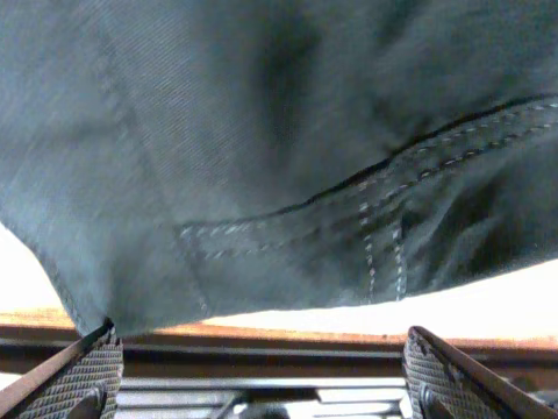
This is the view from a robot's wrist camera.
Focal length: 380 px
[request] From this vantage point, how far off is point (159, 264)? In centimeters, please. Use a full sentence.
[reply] Measured from the camera, point (159, 264) is 11.6cm away.
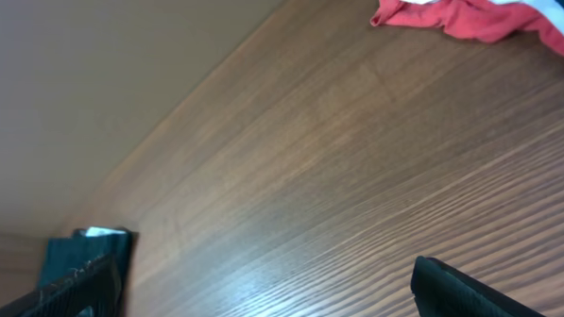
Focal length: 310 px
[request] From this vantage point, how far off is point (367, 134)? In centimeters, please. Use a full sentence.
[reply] Measured from the camera, point (367, 134) is 40.8cm away.
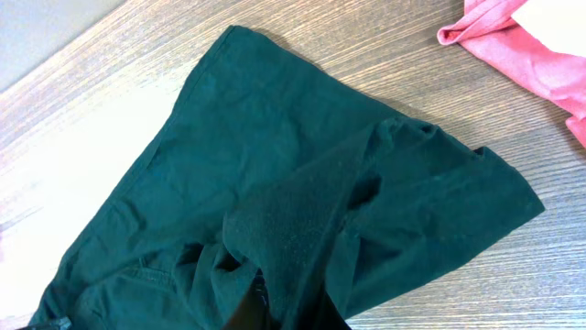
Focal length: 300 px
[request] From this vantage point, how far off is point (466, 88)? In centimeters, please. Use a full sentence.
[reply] Measured from the camera, point (466, 88) is 23.8cm away.
